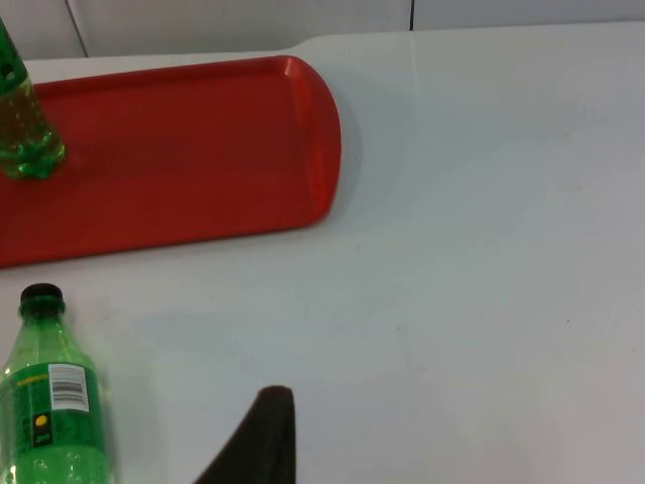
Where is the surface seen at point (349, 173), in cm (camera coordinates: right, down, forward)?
(2.6, -8.0, 57.4)

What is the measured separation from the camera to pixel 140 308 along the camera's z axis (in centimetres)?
48.6

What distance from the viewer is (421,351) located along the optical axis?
44.5cm

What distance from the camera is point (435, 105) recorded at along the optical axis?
633 mm

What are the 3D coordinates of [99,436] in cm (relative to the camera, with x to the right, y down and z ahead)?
(-13.7, 10.9, 38.1)

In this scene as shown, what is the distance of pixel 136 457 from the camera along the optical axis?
1.334 ft

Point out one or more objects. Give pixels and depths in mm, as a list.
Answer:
- upright bottle (21, 132): 550 mm
- tray (182, 151): 603 mm

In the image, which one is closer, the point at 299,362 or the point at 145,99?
the point at 299,362

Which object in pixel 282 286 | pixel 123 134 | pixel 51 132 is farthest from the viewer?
pixel 123 134

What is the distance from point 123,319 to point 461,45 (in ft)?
1.57

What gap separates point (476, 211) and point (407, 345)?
0.498 feet

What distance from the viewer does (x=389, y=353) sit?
445 millimetres

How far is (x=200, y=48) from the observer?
2.458 ft

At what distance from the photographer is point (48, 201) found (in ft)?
1.86

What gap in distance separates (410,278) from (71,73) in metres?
0.48

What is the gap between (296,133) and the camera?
611mm

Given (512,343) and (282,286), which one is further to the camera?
(282,286)

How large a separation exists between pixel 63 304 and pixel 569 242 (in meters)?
0.40
